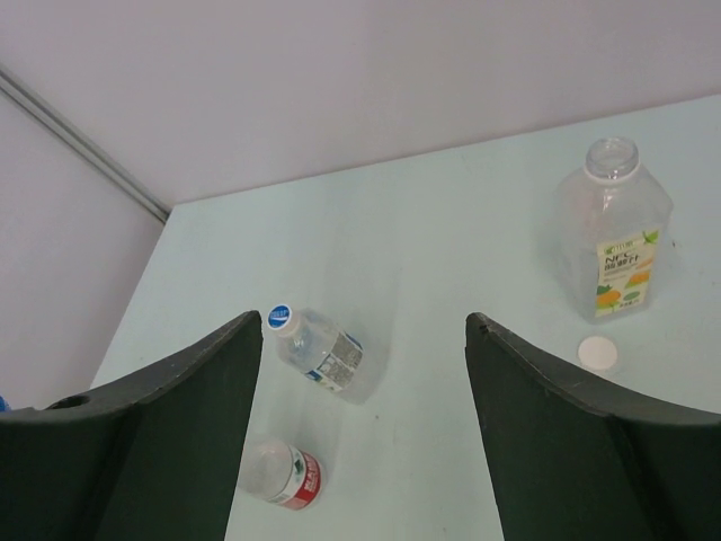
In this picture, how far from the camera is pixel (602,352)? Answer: The photo places pixel (602,352) at a depth of 472 millimeters.
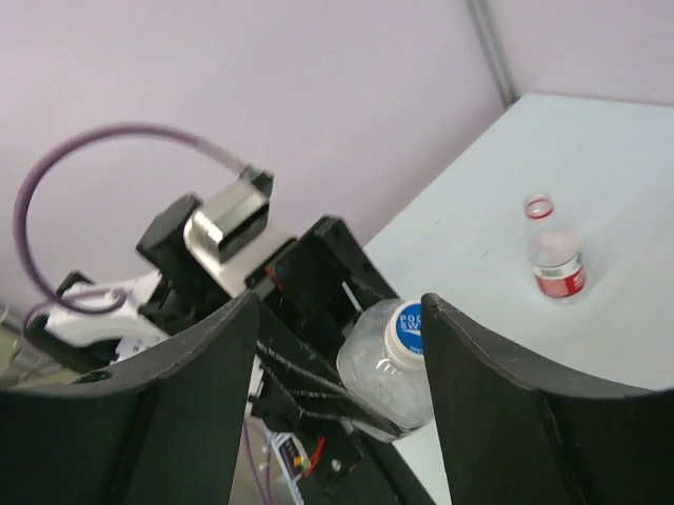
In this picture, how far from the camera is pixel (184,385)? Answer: The photo places pixel (184,385) at a depth of 81 millimeters.
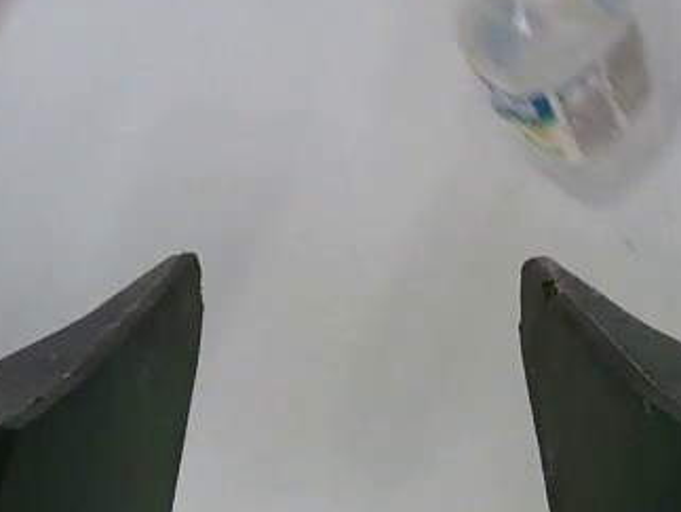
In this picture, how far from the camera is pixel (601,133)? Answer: The photo places pixel (601,133) at a depth of 359 millimeters.
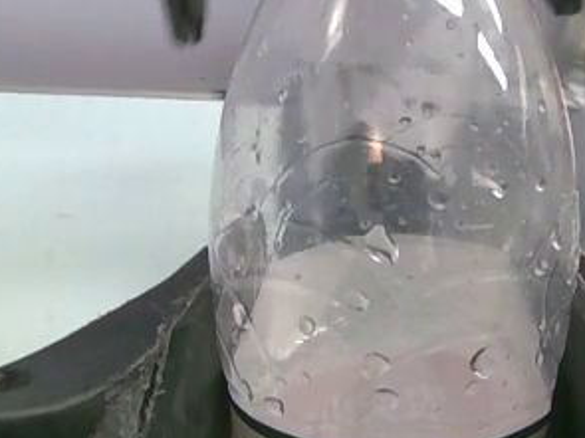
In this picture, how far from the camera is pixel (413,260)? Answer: The photo places pixel (413,260) at a depth of 97 millimeters.
